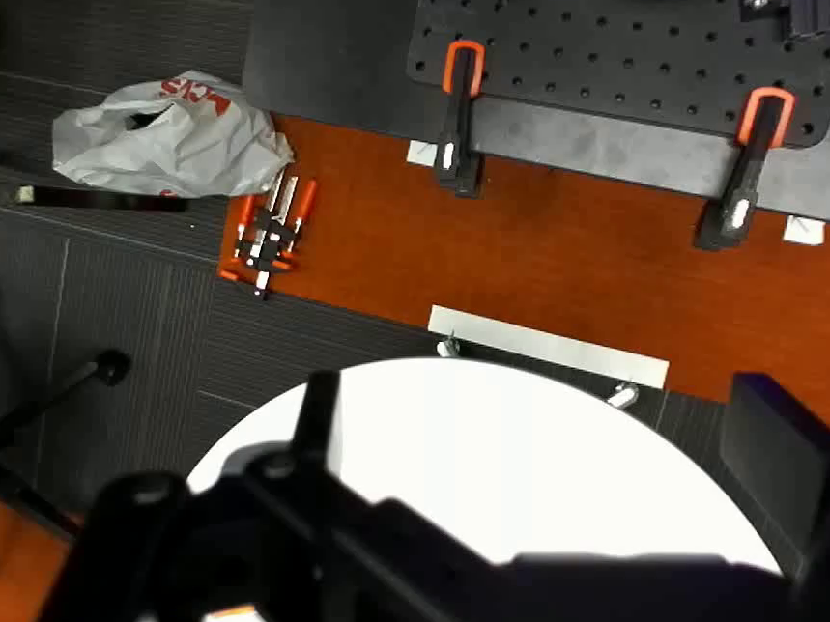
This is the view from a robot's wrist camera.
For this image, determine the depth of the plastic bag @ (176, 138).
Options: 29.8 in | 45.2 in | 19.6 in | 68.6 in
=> 45.2 in
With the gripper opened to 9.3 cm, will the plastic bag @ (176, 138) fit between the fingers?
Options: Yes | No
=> No
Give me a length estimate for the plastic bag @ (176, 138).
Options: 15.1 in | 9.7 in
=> 15.1 in
